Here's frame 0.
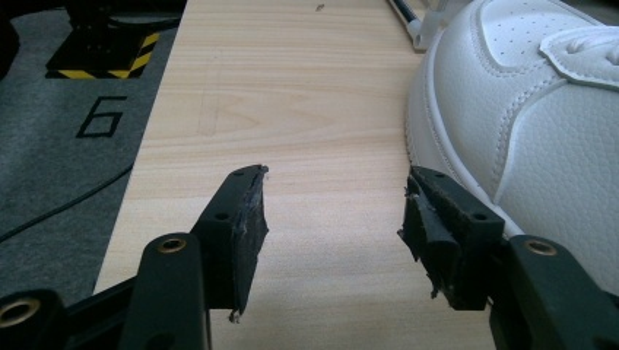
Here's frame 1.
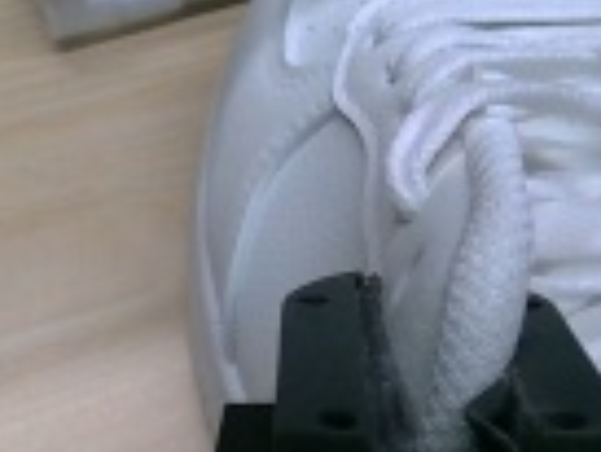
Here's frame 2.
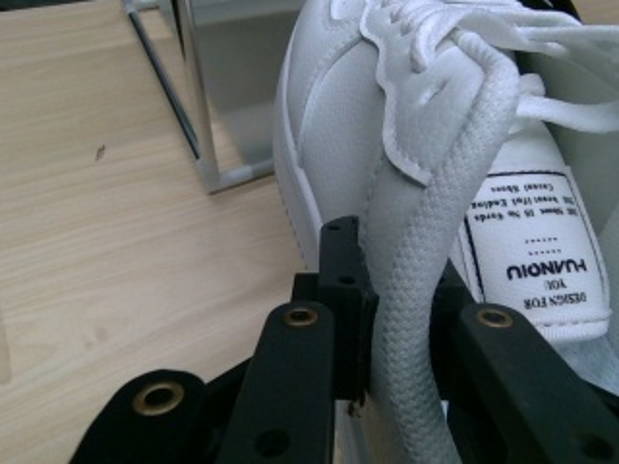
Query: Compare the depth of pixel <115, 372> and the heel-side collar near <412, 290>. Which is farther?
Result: Pixel <115, 372> is further.
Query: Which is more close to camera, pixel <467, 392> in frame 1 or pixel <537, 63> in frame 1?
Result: Pixel <467, 392> in frame 1 is the nearer one.
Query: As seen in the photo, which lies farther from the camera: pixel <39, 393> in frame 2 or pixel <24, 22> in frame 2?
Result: It would be pixel <24, 22> in frame 2.
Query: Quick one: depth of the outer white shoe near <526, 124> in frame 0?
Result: Approximately 10.8 cm.
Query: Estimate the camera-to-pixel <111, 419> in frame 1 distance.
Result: It's roughly 19.1 cm from the lens.
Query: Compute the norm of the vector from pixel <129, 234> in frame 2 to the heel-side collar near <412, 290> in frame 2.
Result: They're about 26.5 cm apart.
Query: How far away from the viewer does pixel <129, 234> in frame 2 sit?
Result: Estimated at 29.6 cm.
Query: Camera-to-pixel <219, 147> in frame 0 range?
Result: Somewhere near 16.3 cm.
